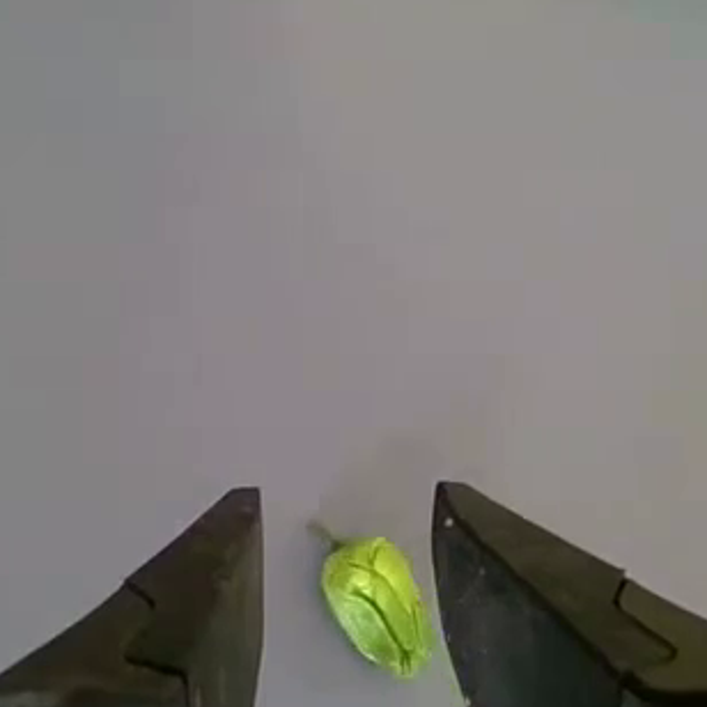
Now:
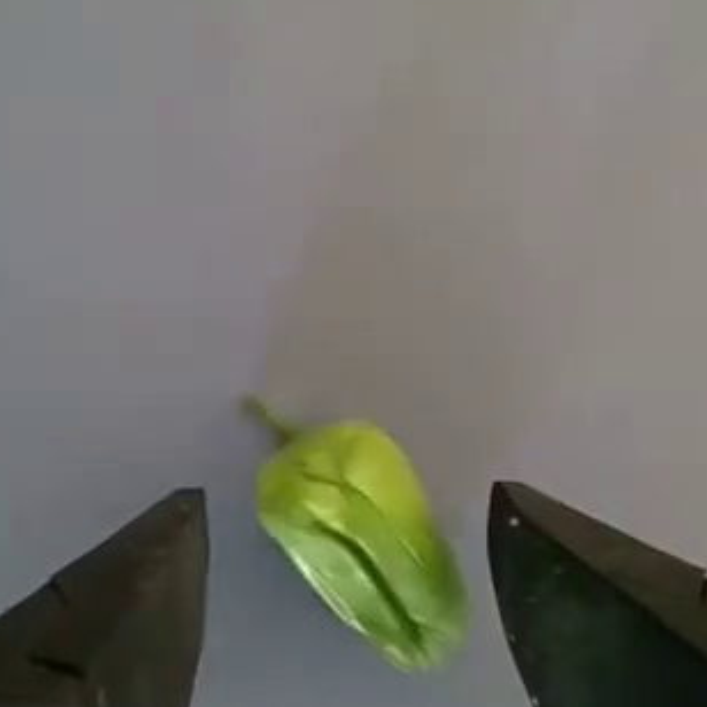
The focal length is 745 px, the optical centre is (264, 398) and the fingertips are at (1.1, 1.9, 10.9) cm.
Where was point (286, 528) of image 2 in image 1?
[338, 593]
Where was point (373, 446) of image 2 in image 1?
[388, 552]
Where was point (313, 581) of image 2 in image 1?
[347, 628]
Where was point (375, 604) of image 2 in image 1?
[384, 637]
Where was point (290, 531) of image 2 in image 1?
[340, 594]
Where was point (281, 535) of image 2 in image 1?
[333, 597]
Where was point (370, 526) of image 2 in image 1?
[384, 594]
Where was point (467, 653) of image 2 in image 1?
[431, 667]
